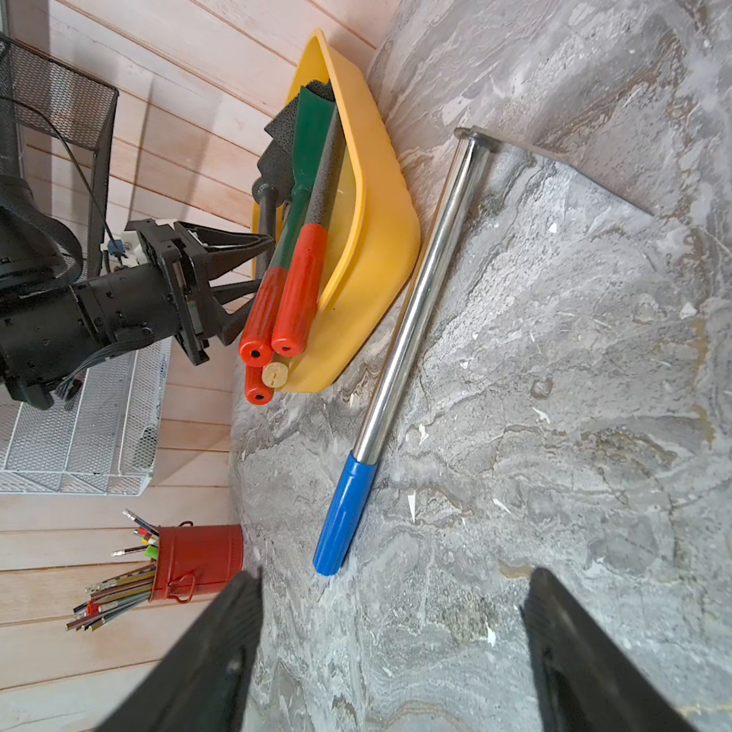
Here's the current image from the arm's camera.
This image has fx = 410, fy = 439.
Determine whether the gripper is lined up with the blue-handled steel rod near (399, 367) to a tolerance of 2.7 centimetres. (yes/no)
no
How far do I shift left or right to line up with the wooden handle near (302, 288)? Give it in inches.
2.9 inches to the left
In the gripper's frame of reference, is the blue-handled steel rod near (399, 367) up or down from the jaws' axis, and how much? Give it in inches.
2.3 inches down
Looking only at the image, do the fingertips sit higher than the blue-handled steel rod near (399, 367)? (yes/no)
no
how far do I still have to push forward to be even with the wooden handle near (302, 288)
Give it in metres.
0.241 metres
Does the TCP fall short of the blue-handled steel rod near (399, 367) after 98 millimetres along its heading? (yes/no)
yes
